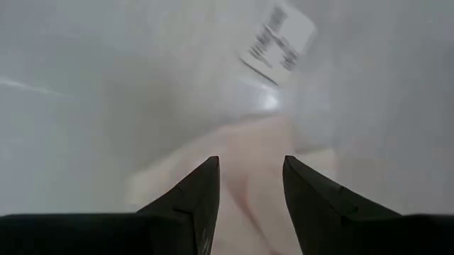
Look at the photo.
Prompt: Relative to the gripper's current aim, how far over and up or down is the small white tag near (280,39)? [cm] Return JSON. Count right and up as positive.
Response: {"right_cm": 2.5, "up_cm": 5.8}

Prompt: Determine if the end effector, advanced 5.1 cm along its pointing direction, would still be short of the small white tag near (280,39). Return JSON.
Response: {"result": true}

